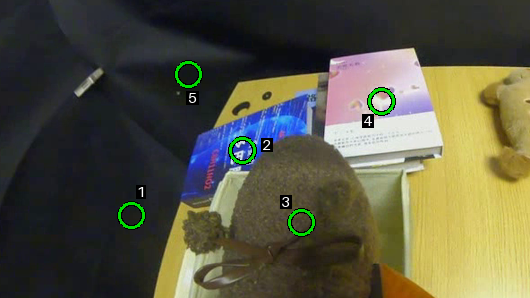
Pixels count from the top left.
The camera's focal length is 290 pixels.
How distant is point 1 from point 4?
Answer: 31.8 inches.
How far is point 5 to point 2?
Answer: 16.8 inches.
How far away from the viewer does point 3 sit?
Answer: 5.3 inches.
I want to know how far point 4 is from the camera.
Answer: 15.2 inches.
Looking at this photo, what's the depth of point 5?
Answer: 31.6 inches.
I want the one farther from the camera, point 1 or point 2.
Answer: Point 1.
